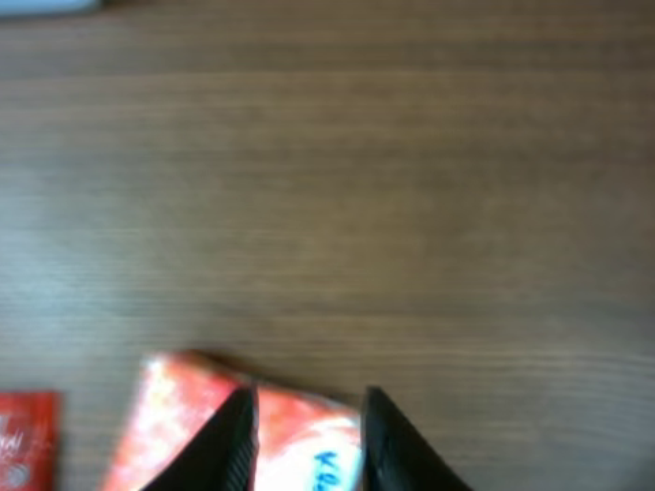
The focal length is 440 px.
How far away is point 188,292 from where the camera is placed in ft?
0.55

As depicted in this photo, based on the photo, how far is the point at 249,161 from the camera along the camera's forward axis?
0.579 feet

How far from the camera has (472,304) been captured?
0.550 ft

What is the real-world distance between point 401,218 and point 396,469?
0.396ft

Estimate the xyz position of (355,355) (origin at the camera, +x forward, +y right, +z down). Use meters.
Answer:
(0.164, 0.010, 0.041)

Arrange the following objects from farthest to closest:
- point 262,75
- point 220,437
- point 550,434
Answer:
point 262,75
point 550,434
point 220,437

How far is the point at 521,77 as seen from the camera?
0.601 feet

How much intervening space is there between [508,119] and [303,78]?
85 mm

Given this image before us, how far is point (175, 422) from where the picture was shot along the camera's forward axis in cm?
15.6

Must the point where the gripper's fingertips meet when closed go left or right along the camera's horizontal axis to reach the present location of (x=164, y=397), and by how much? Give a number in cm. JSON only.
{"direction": "left", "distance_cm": 5.5}

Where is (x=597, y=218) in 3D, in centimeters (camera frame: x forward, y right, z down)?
(17.4, 10.4, -1.0)

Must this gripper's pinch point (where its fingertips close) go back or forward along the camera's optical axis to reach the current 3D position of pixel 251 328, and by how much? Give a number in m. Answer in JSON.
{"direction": "forward", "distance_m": 0.071}

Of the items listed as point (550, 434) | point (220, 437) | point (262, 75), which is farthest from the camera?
point (262, 75)

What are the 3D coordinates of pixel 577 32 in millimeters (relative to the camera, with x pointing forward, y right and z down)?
(187, 104, -89)

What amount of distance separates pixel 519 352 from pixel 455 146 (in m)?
0.08

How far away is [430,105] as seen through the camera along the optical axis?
181 mm

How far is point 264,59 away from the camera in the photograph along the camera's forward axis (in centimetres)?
18.4

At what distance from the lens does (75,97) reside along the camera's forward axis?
18.1 cm

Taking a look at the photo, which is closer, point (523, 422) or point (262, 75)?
point (523, 422)

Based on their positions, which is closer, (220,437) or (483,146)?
(220,437)

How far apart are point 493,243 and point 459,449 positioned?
3.01 inches

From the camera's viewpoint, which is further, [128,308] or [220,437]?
[128,308]

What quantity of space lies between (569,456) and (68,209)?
0.21m

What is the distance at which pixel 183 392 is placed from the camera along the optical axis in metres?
0.16

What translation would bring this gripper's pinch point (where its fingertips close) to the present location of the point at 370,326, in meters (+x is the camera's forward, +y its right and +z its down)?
(0.071, 0.020, -0.004)

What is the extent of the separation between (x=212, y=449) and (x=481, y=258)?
0.13 metres

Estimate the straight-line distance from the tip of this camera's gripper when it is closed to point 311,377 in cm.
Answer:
7.0
